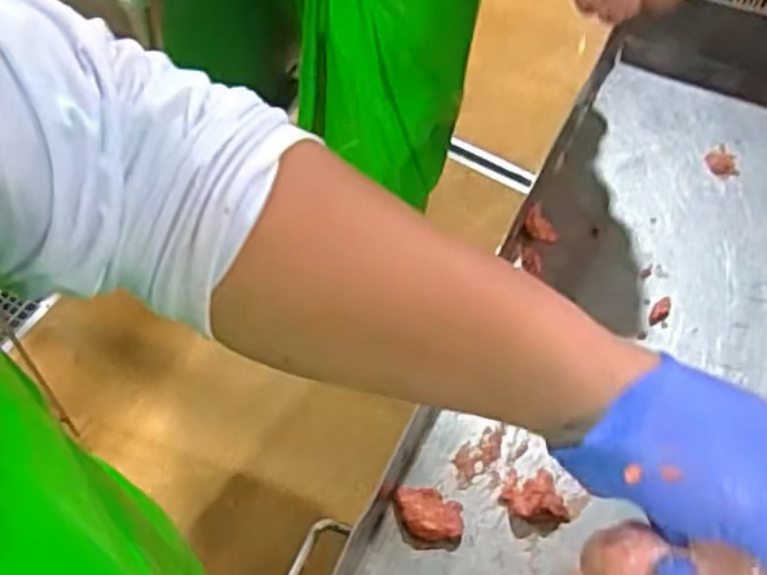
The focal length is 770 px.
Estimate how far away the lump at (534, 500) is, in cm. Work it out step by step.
Edge pixels: (520, 477), (548, 531)
Real span ~ 5.7 cm
Span in the image = sqrt((548 - 520)**2 + (531 - 477)**2) = 61 px
Depth = focal length * real span / span in the image = 770 * 5.7 / 61 = 72.0 cm
